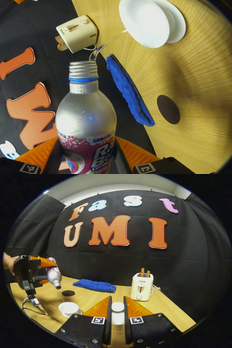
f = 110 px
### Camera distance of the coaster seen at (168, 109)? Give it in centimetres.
28.3 centimeters

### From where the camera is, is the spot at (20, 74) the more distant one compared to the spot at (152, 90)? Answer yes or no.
yes

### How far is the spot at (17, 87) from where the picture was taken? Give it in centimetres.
45.0 centimeters

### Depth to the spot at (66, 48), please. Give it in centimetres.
50.1 centimeters

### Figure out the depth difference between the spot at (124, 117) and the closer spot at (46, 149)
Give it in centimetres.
46.0 centimeters

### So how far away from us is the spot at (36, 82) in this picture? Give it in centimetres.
47.8 centimeters

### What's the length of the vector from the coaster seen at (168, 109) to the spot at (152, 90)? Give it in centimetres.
7.9 centimeters

